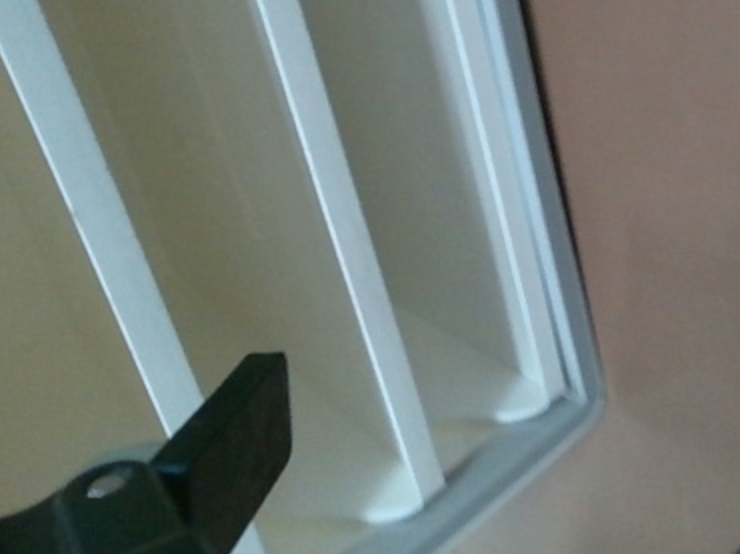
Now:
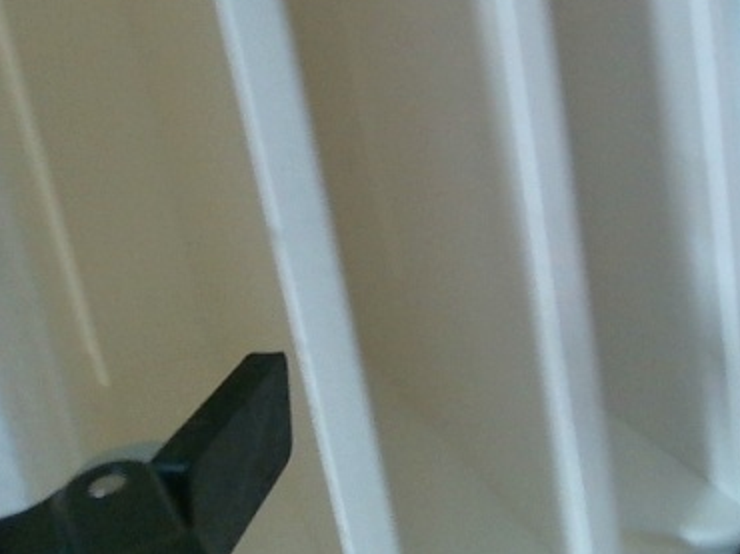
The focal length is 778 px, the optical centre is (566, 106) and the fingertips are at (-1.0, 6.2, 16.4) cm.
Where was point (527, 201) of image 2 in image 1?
[306, 160]
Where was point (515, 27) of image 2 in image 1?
[271, 18]
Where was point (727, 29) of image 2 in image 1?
out of view
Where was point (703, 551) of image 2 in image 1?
[512, 427]
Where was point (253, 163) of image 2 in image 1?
[41, 158]
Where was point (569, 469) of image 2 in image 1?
[377, 371]
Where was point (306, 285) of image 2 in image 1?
[105, 253]
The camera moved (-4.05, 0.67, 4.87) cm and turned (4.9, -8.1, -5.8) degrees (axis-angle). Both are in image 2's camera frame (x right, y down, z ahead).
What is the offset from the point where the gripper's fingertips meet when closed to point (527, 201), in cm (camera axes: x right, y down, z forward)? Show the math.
Match in image 1: (306, 160)
Lens distortion: small
Without the rotation = (306, 160) rotated by (-4.9, 8.1, 5.8) degrees = (415, 204)
Disparity in x = 415 - 527 = -112 px
Pixels from centre = 415 - 566 = -151 px
Depth = (focal length * move right - pixels from centre * move ahead) / disparity = (778 * (-4.05) - (-151) * 4.87) / (-112) = (-3150.9 - (-735.37)) / (-112) = -2415.53 / (-112) = 21.6 cm
Right of the camera = (x - centre x) * depth / focal length = (527 - 566) * 21.6 / 778 = -1.1 cm
Down from the camera = (y - centre y) * depth / focal length = (201 - 106) * 21.6 / 778 = 2.6 cm
From the fingertips = (right, down, depth) - fingertips = (-1.1, 2.6, 21.6) - (-1.0, 6.2, 16.4) = (-0.1, -3.6, 5.2) cm
Between the fingers? no
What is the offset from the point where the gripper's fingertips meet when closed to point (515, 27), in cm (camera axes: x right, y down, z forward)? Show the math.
Match in image 1: (271, 18)
Lens distortion: small
Without the rotation = (271, 18) rotated by (-4.9, 8.1, 5.8) degrees = (399, 65)
Disparity in x = 399 - 515 = -116 px
Pixels from centre = 399 - 566 = -167 px
Depth = (focal length * move right - pixels from centre * move ahead) / disparity = (778 * (-4.05) - (-167) * 4.87) / (-116) = (-3150.9 - (-813.29)) / (-116) = -2337.61 / (-116) = 20.2 cm
Right of the camera = (x - centre x) * depth / focal length = (515 - 566) * 20.2 / 778 = -1.3 cm
Down from the camera = (y - centre y) * depth / focal length = (27 - 106) * 20.2 / 778 = -2.1 cm
From the fingertips = (right, down, depth) - fingertips = (-1.3, -2.1, 20.2) - (-1.0, 6.2, 16.4) = (-0.3, -8.3, 3.8) cm
Between the fingers? no
